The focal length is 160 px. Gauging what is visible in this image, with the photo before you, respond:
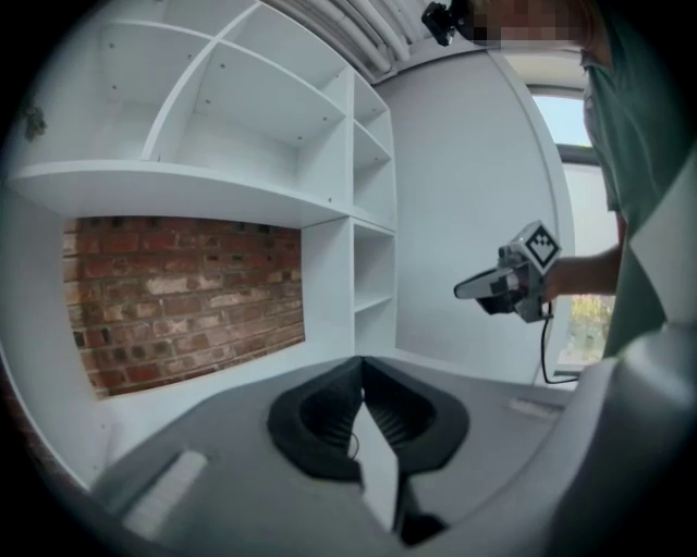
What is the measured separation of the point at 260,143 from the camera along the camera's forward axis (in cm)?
40.3

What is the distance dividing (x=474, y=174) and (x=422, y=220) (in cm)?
37.3

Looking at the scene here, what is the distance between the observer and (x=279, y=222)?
45.2cm

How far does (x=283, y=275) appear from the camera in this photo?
0.60 m

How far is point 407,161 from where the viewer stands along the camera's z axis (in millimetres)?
853

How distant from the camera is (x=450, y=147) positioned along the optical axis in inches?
27.38

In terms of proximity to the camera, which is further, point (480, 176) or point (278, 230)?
point (480, 176)

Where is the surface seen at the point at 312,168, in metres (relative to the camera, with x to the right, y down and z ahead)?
(-0.139, -0.350, 0.466)

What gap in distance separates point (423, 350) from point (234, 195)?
1058 mm

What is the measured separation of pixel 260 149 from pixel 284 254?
37.5 centimetres

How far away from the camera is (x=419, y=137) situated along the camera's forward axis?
0.79 meters

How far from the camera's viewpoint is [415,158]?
0.82 metres

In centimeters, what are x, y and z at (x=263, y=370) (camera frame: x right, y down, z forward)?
(-29.4, 30.2, 44.3)

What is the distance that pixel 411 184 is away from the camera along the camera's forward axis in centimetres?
85.7

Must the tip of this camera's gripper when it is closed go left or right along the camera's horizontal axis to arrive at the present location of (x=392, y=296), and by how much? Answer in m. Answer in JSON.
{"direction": "right", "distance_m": 0.139}

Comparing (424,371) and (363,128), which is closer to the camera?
(424,371)

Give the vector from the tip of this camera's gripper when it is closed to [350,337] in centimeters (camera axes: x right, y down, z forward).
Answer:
(-2.2, 11.9, 33.2)

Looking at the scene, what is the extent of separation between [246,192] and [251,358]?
540 mm

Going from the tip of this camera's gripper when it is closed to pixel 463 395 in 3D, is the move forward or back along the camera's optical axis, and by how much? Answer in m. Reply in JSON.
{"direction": "back", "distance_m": 0.058}

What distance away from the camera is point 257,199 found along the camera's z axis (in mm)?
268

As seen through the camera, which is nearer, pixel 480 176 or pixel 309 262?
pixel 309 262

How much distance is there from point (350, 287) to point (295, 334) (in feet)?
1.26

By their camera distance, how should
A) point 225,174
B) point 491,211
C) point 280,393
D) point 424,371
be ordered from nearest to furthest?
point 280,393 < point 424,371 < point 225,174 < point 491,211

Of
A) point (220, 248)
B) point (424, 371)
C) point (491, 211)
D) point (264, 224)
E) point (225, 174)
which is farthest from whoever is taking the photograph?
point (491, 211)

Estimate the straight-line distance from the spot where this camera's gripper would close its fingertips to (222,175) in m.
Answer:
0.29

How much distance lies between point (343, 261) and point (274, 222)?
0.24 m

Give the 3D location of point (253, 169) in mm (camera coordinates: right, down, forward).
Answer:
(-311, -328, 403)
